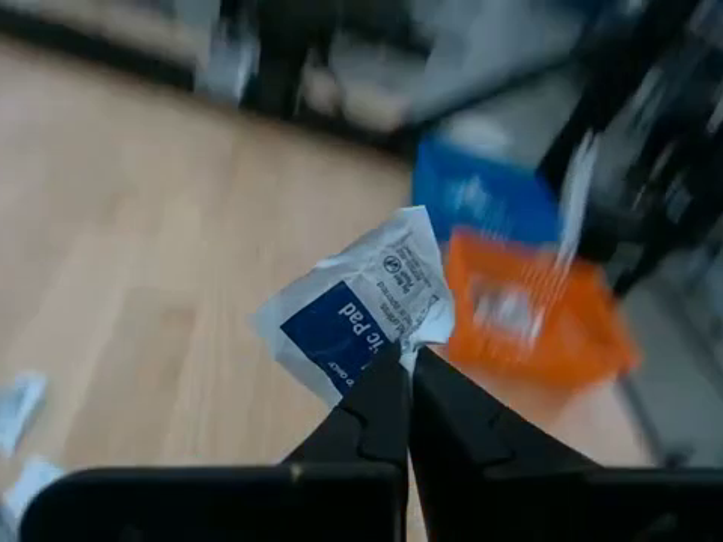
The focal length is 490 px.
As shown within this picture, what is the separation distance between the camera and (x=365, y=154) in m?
0.586

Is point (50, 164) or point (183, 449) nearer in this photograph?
point (183, 449)

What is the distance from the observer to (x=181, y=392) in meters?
0.292

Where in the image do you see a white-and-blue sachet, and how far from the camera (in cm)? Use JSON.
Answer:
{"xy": [360, 307], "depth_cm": 12.2}

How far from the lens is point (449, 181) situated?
56.3 cm

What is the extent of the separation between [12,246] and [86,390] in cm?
12.7

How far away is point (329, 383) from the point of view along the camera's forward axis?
12.1 cm

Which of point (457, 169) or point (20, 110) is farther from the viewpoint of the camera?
point (457, 169)

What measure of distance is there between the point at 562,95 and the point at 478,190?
5.84 inches

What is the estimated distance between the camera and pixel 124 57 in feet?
1.742

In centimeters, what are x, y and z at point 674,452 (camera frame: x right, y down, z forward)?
(105.2, 61.2, 163.3)

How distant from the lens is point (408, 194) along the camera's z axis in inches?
22.12

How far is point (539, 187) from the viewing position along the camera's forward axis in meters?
0.559

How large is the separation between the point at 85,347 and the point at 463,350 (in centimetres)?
25.9

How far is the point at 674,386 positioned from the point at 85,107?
7.135 feet

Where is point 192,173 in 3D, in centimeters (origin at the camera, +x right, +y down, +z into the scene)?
(-15.7, -9.0, 44.9)

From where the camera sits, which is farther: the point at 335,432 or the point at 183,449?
the point at 183,449

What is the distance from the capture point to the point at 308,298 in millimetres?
122
